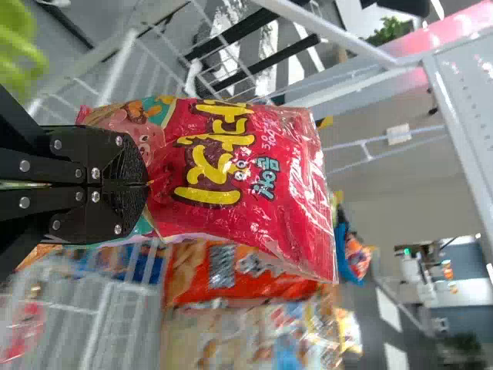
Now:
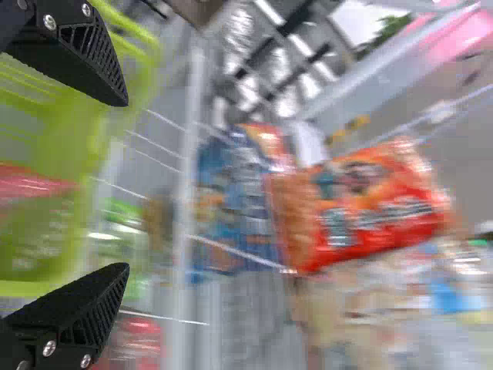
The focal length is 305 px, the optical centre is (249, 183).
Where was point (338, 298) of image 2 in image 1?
[194, 341]
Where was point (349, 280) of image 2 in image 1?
[210, 325]
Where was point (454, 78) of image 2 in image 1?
[421, 105]
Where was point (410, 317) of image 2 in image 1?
out of view
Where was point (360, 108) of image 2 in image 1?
[331, 108]
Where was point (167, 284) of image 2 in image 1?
[56, 266]
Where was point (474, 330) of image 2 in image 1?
out of view
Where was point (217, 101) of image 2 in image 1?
[193, 61]
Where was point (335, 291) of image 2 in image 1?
[194, 333]
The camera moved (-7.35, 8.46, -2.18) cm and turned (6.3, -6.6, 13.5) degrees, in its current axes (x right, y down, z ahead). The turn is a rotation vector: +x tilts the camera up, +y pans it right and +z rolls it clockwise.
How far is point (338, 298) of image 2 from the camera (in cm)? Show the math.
In image 1: (194, 341)
Lens distortion: small
With the camera's turn undone = (194, 341) rotated by (-6.3, 6.6, -13.5) degrees = (271, 390)
Parallax in y = 390 - 298 = 92 px
Pixels from centre = 390 - 183 = 207 px
Depth = (focal length * move down - pixels from centre * move ahead) / parallax = (305 * 8.46 - 207 * (-2.18)) / 92 = (2580.3 - (-451.26)) / 92 = 3031.56 / 92 = 33.0 cm
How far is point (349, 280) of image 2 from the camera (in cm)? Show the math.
In image 1: (210, 325)
Lens distortion: small
With the camera's turn undone = (210, 325) rotated by (-6.3, 6.6, -13.5) degrees = (284, 369)
Parallax in y = 369 - 280 = 89 px
Pixels from centre = 369 - 183 = 186 px
Depth = (focal length * move down - pixels from centre * move ahead) / parallax = (305 * 8.46 - 186 * (-2.18)) / 89 = (2580.3 - (-405.48)) / 89 = 2985.78 / 89 = 33.5 cm
